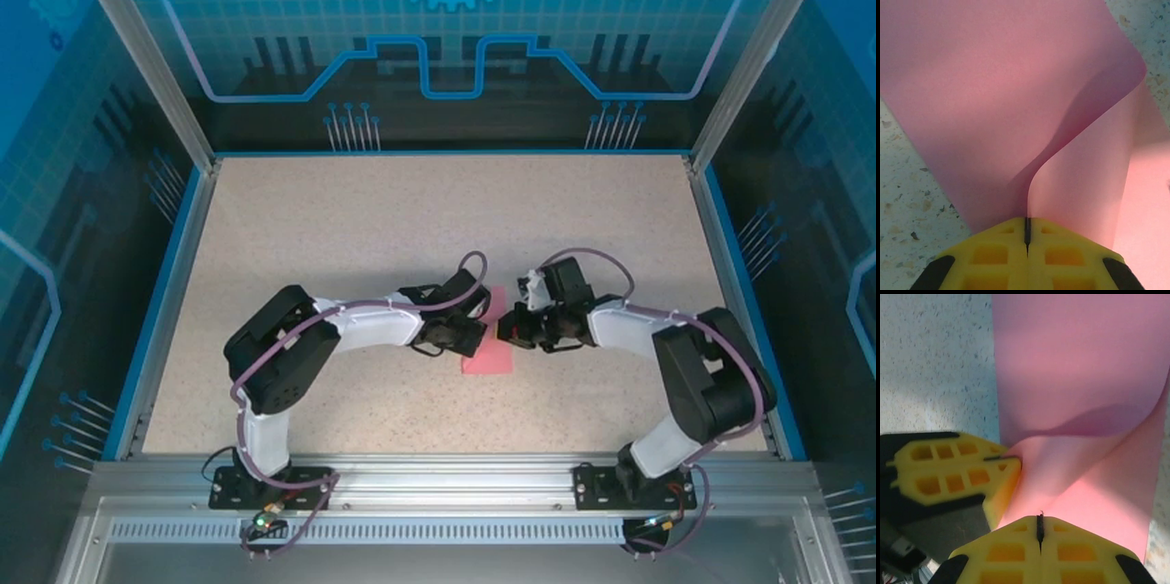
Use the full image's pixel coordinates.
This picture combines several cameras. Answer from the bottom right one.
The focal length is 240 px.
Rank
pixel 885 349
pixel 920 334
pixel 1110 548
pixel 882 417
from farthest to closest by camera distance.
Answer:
1. pixel 882 417
2. pixel 885 349
3. pixel 920 334
4. pixel 1110 548

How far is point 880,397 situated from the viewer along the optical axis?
14.10 inches

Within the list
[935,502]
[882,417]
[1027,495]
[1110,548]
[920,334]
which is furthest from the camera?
[882,417]

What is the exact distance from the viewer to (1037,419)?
128 mm

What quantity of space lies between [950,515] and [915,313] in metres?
0.200

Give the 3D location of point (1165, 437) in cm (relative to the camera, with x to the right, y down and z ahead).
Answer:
(5.1, -0.1, 8.2)

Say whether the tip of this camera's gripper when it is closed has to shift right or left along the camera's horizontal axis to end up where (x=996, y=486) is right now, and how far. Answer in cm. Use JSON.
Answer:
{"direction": "left", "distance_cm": 2.0}

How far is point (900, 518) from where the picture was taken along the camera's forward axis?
0.091m

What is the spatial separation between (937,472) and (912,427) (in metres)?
0.189

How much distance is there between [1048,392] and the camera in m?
0.119

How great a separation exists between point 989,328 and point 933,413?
11.3cm

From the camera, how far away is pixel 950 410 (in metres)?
0.200

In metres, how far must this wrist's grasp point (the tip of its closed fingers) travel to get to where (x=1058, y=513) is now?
0.038

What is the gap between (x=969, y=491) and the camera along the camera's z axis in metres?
0.109

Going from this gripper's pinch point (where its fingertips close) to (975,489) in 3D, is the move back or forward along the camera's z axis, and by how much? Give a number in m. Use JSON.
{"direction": "forward", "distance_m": 0.018}

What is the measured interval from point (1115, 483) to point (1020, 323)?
94 mm

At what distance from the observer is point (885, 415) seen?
35.7cm

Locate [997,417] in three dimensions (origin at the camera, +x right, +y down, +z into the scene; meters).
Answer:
(-0.017, -0.014, 0.154)

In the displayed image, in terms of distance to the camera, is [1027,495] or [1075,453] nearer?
[1075,453]

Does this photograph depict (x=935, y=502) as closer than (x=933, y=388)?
Yes

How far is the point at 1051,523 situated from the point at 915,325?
0.222 metres

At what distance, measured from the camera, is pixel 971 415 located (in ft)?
0.581

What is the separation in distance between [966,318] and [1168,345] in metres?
0.131

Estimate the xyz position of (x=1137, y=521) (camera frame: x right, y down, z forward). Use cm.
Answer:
(4.7, 3.4, 9.5)

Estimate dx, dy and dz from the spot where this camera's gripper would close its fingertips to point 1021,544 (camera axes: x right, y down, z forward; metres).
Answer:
(-0.008, -0.004, -0.023)

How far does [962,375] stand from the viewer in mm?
176
